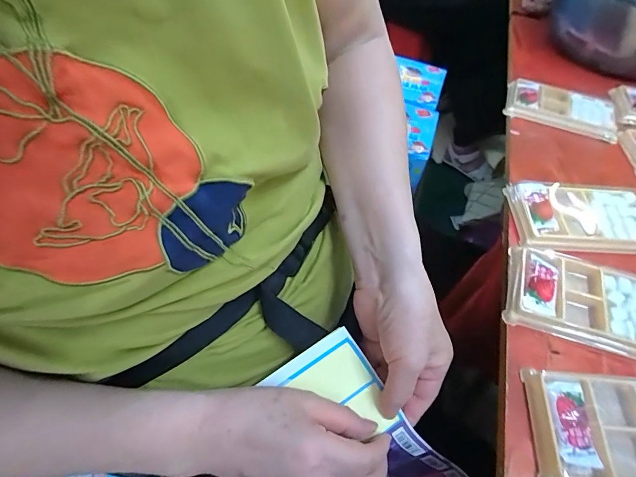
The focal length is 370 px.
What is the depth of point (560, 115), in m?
0.458
